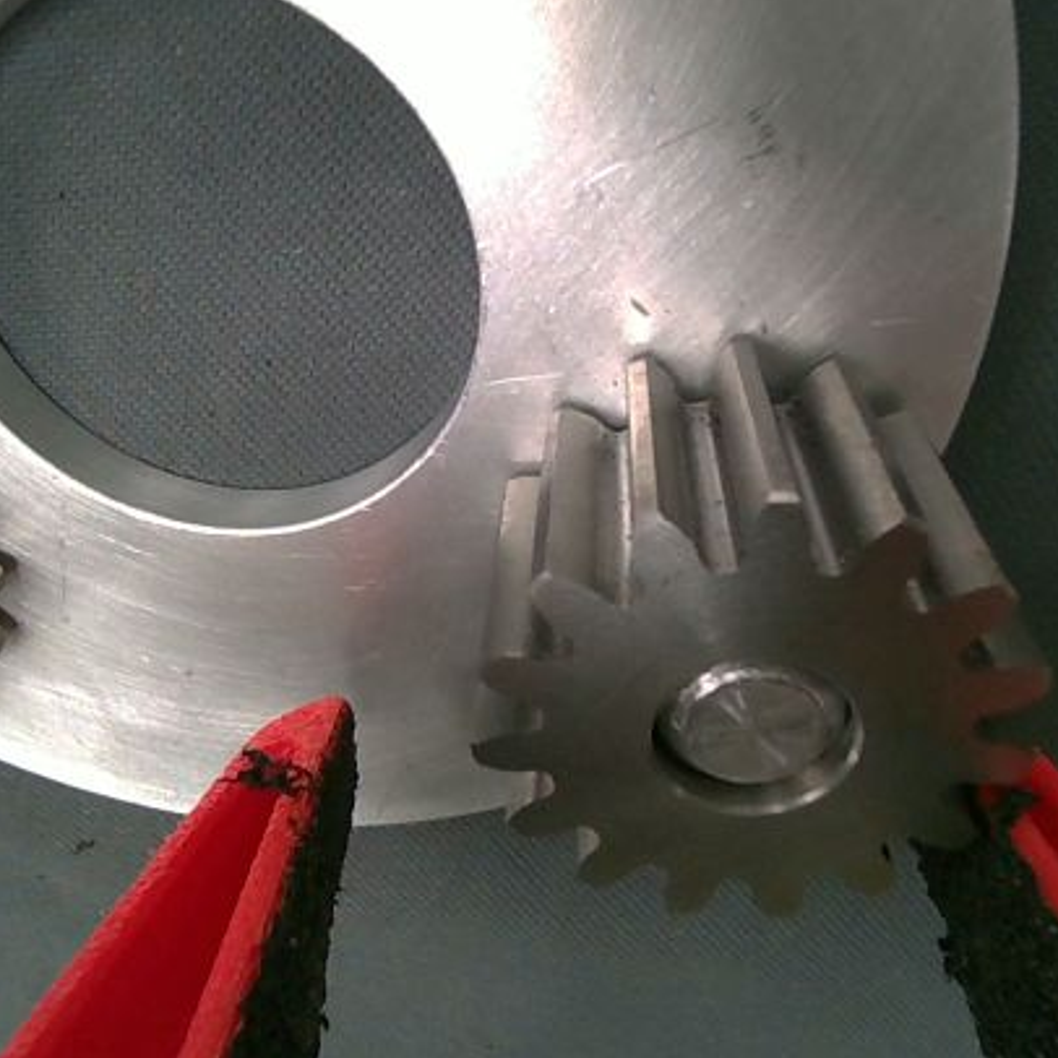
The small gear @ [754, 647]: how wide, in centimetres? Around 4.1 centimetres
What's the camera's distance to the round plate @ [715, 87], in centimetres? Around 7.9 centimetres
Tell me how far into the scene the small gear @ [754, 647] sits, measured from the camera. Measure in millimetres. Around 72 millimetres
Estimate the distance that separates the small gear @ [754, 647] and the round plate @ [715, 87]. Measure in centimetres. Around 4.4 centimetres
